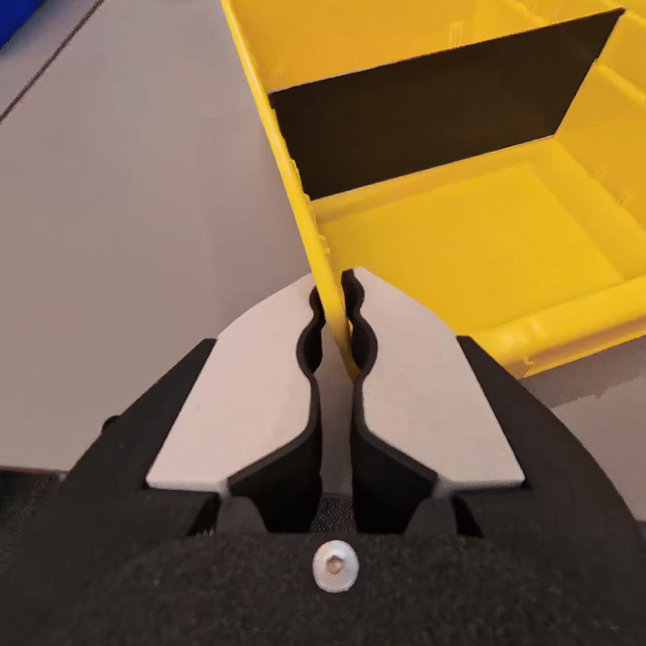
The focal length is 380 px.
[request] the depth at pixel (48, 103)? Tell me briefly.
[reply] It's roughly 352 millimeters from the lens.
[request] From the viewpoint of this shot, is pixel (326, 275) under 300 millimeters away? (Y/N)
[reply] Y
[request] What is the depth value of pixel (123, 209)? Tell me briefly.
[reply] About 276 millimeters from the camera.
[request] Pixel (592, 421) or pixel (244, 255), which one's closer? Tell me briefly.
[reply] Going with pixel (592, 421).
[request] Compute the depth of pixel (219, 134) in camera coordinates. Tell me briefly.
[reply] About 306 millimeters from the camera.
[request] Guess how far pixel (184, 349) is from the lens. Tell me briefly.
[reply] 218 millimeters from the camera.
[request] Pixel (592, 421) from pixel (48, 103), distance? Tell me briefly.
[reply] Close to 489 millimeters.
